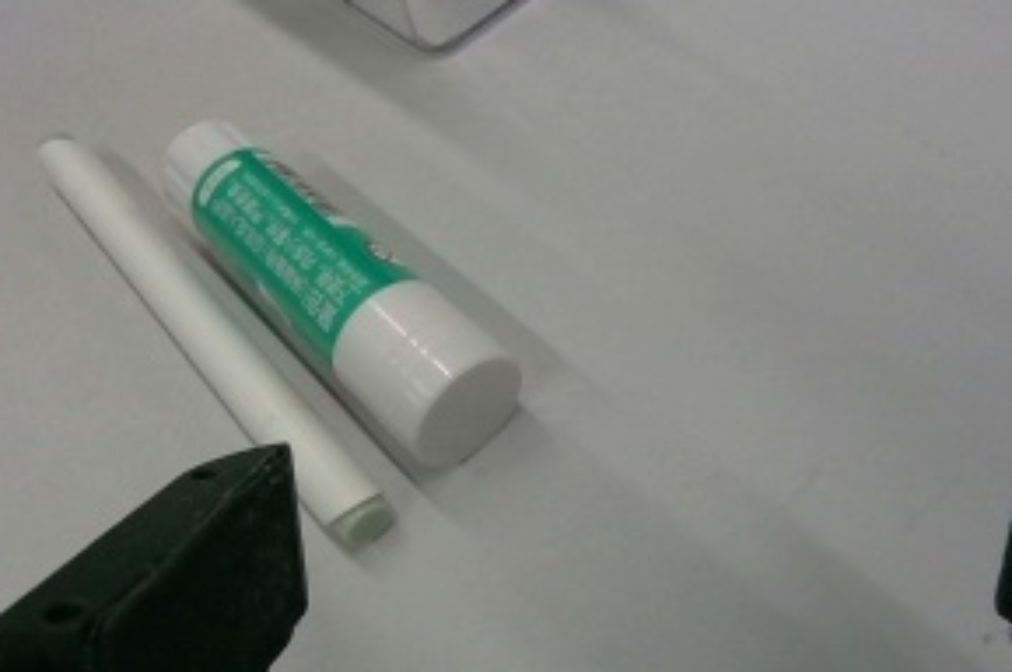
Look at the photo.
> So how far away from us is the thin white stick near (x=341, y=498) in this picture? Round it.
14 cm
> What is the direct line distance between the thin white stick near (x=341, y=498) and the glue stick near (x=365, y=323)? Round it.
3 cm
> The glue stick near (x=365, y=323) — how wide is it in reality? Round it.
3 cm
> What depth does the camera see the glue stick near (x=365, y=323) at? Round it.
14 cm
